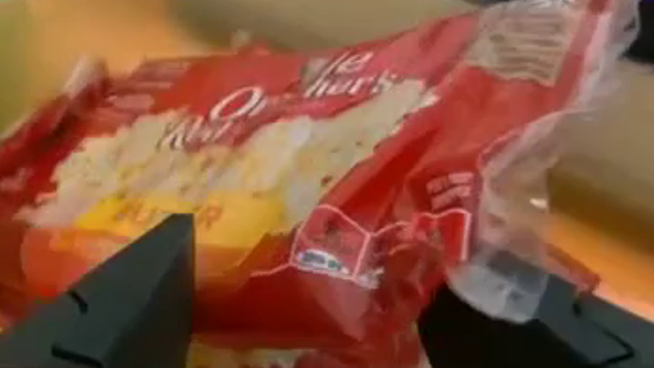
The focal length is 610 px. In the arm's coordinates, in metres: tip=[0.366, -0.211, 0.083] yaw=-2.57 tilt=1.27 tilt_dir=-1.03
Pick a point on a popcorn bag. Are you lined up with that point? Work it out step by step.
Popcorn bag: at (276, 199)
Spot straight below the gripper: (299, 238)
Error right in the image ≈ -0.005 m
Error up in the image ≈ 0.002 m
Image right, in the arm's axes = (cos(yaw), sin(yaw)) = (cos(-2.57), sin(-2.57)) = (-0.841, -0.541)
Image up, in the arm's axes = (-sin(yaw), cos(yaw)) = (0.541, -0.841)
Move = error right × image right + error up × image up = -0.005 × (-0.841, -0.541) + 0.002 × (0.541, -0.841) = (0.005, 0.001) m
Goal = tip + move = (0.366, -0.211) + (0.005, 0.001) = (0.371, -0.210) m
Distance to move = √(0.005² + 0.001²) = 0.005 m
Lined up (within 0.02 m)? 0.005 < 0.02, so yes
